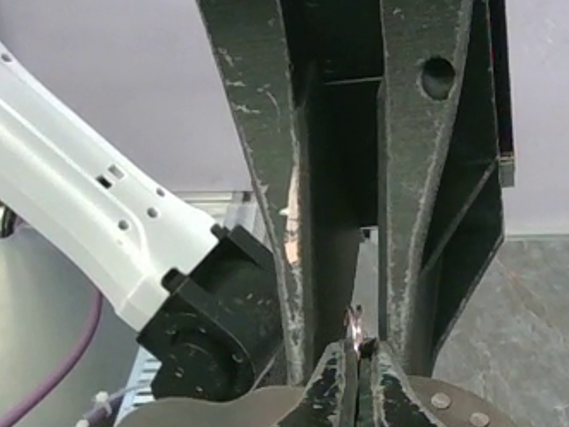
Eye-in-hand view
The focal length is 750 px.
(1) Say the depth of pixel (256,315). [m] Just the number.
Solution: 0.405
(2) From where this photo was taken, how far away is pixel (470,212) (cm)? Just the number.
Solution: 20.1
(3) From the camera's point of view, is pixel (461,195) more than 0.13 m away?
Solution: yes
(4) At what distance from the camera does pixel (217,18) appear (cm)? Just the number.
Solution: 17.1
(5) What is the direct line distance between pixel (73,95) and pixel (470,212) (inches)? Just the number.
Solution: 23.0
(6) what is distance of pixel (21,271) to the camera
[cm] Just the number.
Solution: 67.7
